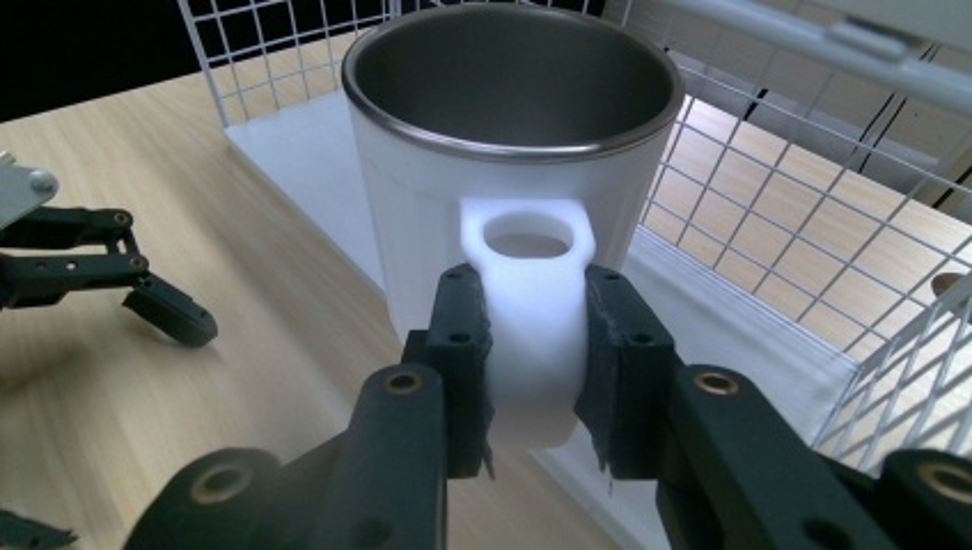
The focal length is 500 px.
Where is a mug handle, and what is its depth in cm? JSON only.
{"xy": [537, 328], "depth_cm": 8.8}
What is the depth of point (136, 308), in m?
0.235
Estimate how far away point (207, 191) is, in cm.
33.9
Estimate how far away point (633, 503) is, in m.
0.201
